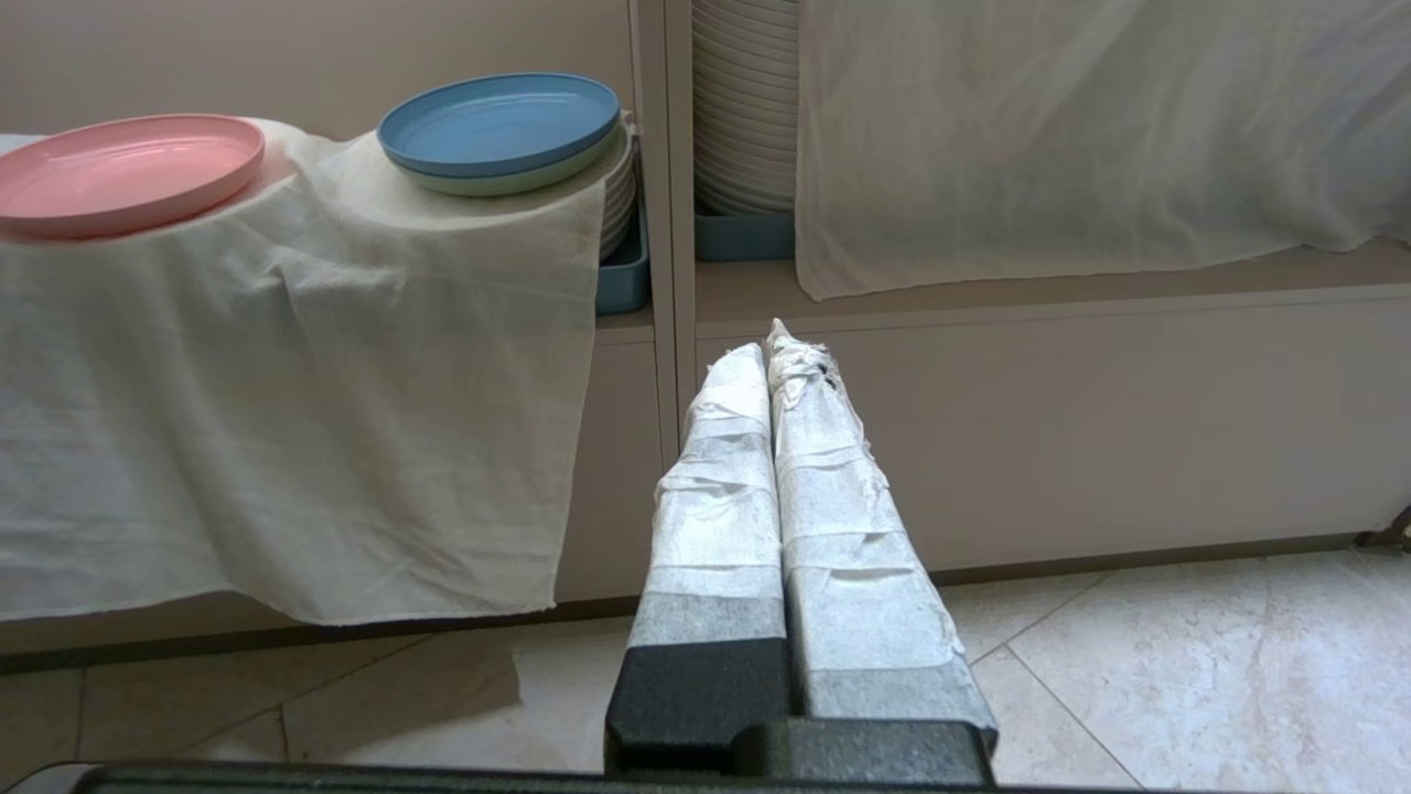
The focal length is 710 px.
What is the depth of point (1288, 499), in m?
0.77
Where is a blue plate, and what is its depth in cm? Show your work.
Location: (499, 122)
Edge pixels: (380, 143), (617, 107)
Span in the image = sqrt((617 - 380)^2 + (143 - 107)^2) = 240 px
Physical span ≈ 18.9 cm
Depth = focal length * physical span / span in the image = 710 * 18.9 / 240 = 55.9 cm
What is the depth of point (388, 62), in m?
0.71
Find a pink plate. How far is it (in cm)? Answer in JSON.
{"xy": [125, 170], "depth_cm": 56.2}
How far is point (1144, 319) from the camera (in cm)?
57.6
